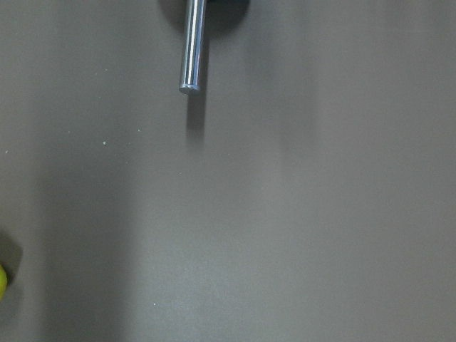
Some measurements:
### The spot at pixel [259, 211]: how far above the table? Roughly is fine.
0 cm.

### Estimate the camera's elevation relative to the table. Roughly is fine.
34 cm.

